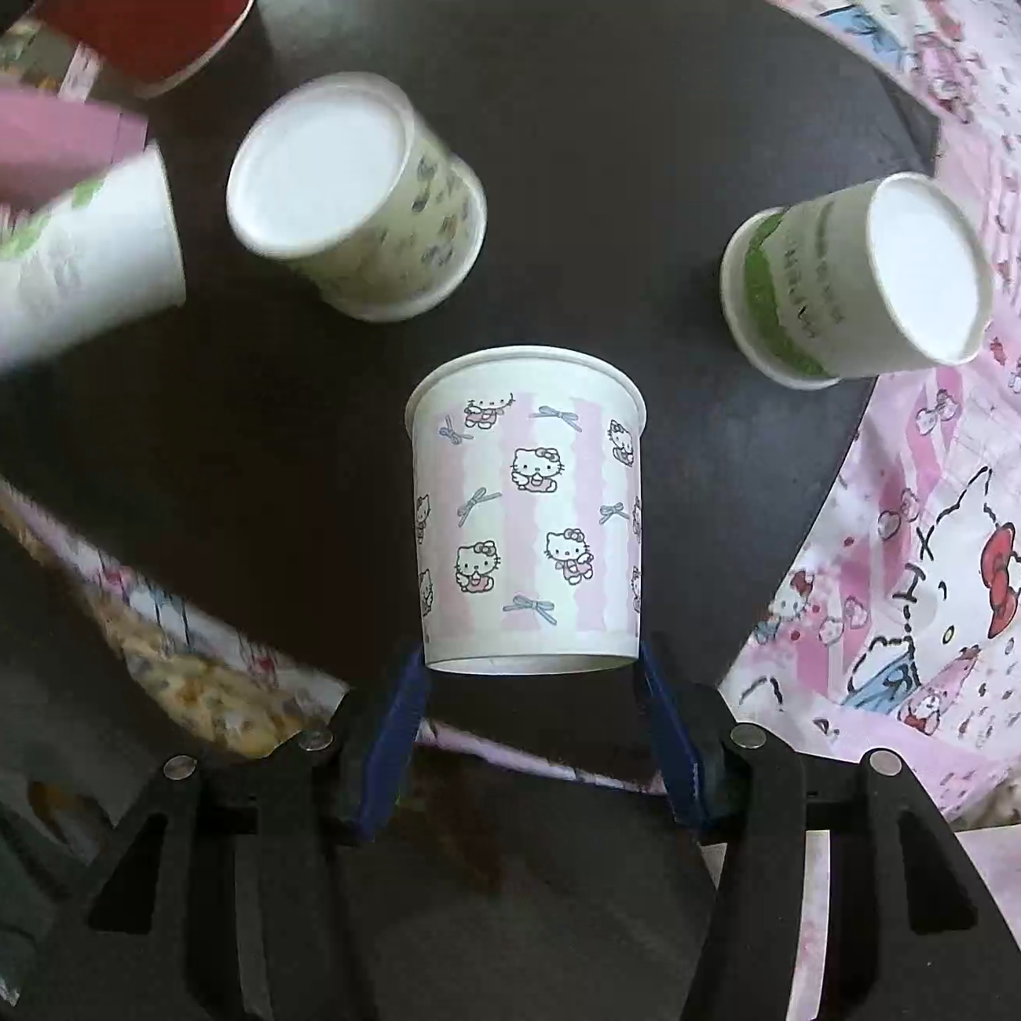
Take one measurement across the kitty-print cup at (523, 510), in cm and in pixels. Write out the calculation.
Physical size ≈ 5.3 cm
Endpoints: (414, 510), (640, 510)
Size in pixels = 640 - 414 = 226 px
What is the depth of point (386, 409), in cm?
17.7
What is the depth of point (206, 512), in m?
0.193
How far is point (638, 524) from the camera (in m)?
0.116
